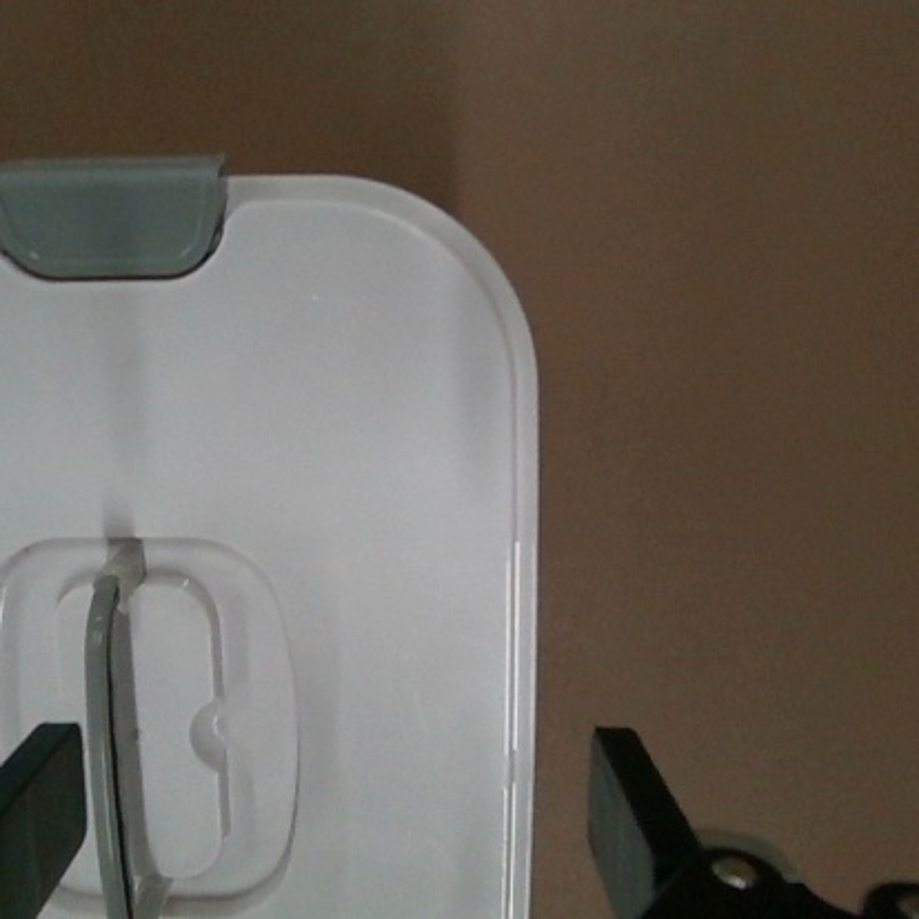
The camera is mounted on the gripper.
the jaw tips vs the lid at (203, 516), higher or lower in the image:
lower
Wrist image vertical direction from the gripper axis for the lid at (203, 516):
up
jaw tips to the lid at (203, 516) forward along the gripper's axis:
3.4 inches
